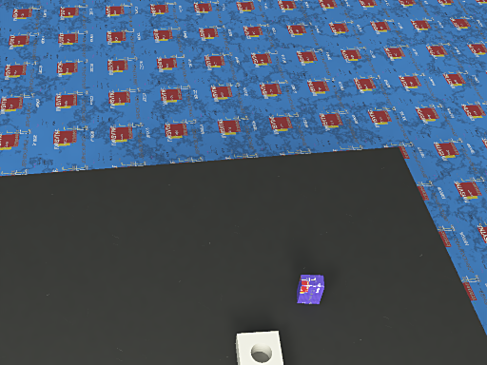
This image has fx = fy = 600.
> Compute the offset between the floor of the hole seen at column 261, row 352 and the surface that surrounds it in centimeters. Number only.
3
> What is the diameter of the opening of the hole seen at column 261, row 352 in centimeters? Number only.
3
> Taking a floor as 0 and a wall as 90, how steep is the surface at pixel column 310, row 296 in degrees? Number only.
90
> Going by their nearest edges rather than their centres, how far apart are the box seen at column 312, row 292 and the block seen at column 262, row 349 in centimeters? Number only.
7
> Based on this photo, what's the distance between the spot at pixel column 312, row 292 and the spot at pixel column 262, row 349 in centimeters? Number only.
11
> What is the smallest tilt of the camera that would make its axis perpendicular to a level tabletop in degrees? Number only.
42
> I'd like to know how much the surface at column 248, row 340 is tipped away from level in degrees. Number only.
1
